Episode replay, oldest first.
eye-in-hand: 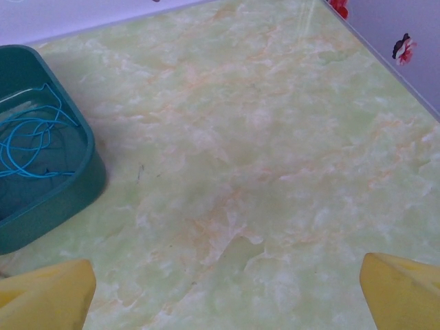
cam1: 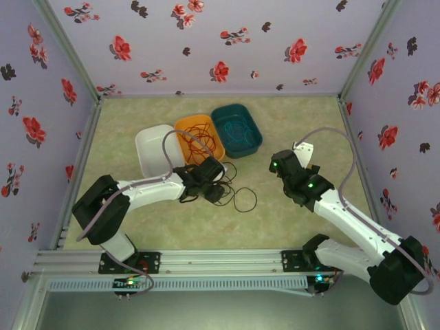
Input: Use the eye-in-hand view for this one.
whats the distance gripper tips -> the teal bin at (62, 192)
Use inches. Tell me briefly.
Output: Close to 7.7 in.
